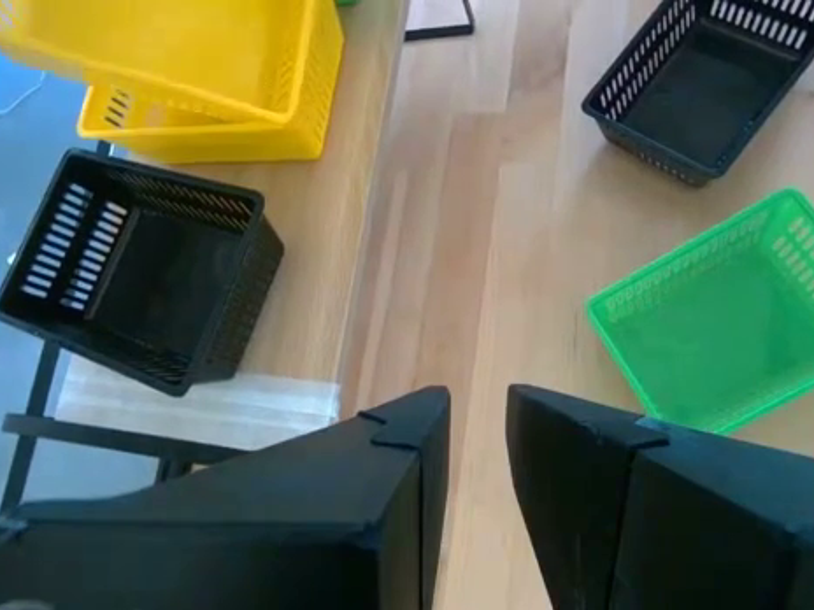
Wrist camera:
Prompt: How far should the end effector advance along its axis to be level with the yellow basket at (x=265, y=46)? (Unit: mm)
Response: Looks like 325 mm.

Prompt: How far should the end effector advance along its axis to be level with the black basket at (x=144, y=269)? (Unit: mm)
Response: Looks like 269 mm.

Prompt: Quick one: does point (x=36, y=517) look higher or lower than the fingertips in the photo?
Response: Point (x=36, y=517) is lower in the photo.

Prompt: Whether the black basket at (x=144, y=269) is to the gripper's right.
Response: No.

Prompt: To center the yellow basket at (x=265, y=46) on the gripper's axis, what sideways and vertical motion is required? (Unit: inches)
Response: Move 4.6 in to the left and 3.9 in up.

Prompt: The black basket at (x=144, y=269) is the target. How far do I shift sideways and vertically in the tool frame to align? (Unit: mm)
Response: To line the gripper up with the black basket at (x=144, y=269) in its own frame, it should move 197 mm to the left and 42 mm down.

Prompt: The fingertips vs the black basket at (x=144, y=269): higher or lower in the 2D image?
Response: The fingertips are lower in the 2D image.

